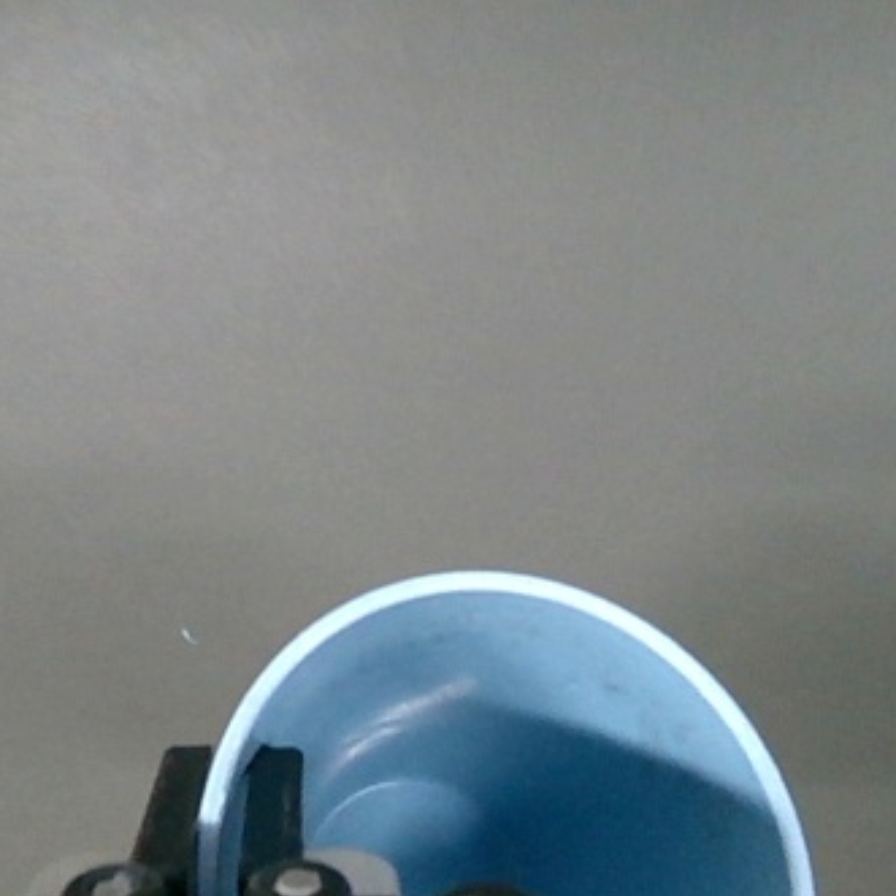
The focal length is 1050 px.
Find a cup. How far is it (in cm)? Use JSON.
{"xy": [510, 837], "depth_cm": 20.5}
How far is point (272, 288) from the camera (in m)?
0.412
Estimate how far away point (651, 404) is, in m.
0.383
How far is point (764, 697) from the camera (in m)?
0.396
